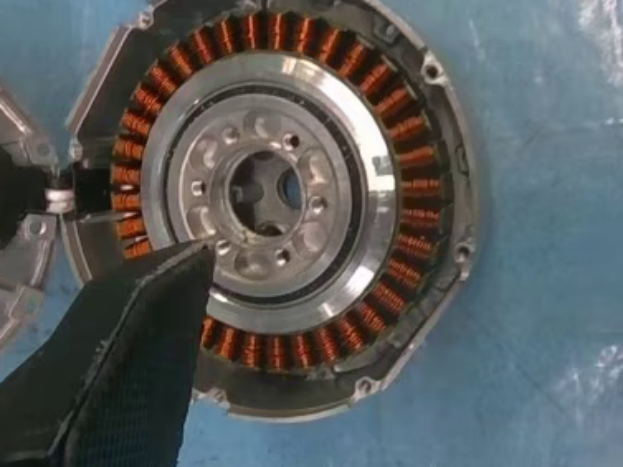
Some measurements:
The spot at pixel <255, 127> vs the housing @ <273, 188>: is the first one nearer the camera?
Yes
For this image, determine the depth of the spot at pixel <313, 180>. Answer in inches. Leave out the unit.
5.2
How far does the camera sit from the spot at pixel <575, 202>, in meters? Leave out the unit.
0.140
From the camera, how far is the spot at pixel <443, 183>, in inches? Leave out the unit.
5.0
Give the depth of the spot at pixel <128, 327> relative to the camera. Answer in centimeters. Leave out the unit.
7.4
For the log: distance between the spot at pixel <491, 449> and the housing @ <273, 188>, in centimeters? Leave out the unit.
8.3
